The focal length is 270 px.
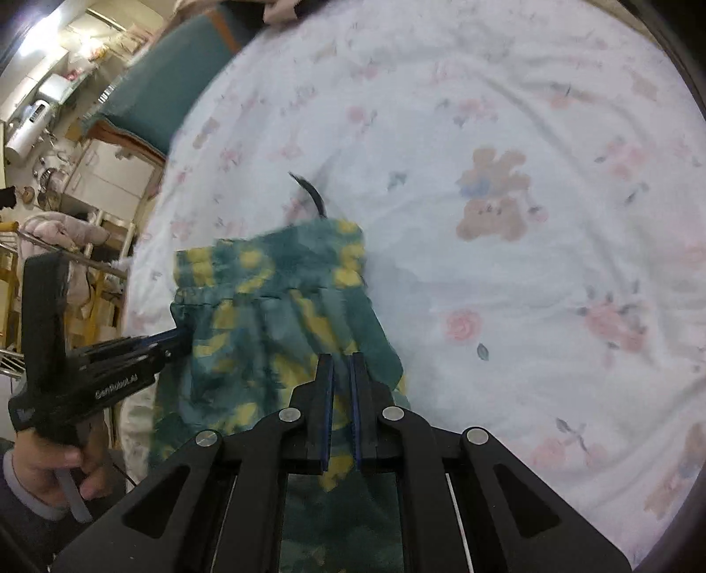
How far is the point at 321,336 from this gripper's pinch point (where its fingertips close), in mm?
21

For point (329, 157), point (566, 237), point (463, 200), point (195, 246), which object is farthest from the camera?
point (195, 246)

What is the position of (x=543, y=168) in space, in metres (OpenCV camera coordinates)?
(0.134, -0.085, 0.133)

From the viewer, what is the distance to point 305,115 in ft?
0.82

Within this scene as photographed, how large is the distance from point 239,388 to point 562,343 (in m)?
0.18

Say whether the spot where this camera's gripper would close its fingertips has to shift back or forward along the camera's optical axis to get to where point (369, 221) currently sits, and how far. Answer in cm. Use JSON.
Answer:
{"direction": "forward", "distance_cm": 5.7}

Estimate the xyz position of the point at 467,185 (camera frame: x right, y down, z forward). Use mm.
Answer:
(81, -72, 159)

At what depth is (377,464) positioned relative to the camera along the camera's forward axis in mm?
64

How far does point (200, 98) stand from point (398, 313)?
574 mm

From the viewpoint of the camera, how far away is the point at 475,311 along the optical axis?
14.2 cm

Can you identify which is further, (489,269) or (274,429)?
(489,269)

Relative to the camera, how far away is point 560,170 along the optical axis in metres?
0.13

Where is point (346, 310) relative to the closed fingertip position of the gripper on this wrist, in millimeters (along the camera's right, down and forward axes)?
(0, -29, 0)

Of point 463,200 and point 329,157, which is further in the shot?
point 329,157

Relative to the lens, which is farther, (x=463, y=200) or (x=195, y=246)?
(x=195, y=246)

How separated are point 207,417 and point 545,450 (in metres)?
0.20

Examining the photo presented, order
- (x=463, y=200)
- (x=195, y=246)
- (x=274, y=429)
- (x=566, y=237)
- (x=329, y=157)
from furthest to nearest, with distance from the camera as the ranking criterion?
(x=195, y=246) > (x=329, y=157) > (x=463, y=200) > (x=566, y=237) > (x=274, y=429)

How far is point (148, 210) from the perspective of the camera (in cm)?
182.1

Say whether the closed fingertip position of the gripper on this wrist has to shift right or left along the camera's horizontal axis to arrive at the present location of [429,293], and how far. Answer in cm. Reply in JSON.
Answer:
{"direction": "right", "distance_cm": 4.9}

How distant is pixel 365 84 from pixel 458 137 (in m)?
0.13

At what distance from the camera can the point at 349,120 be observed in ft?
0.72

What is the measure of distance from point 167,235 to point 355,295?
30.8cm

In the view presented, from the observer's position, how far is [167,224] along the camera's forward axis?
31.4 centimetres

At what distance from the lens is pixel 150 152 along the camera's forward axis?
352mm

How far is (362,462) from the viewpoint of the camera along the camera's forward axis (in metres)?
0.06

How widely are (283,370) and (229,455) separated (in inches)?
2.65

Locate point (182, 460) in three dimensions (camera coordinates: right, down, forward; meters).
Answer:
(-0.042, 0.043, 0.052)
